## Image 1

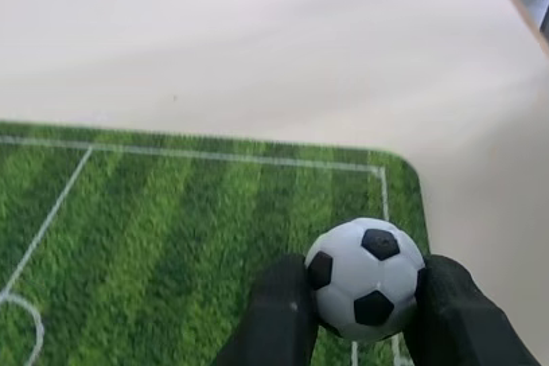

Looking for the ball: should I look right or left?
right
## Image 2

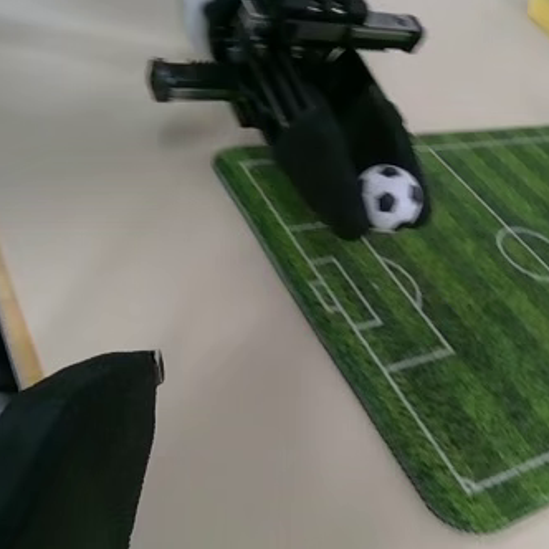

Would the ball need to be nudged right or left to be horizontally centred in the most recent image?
left
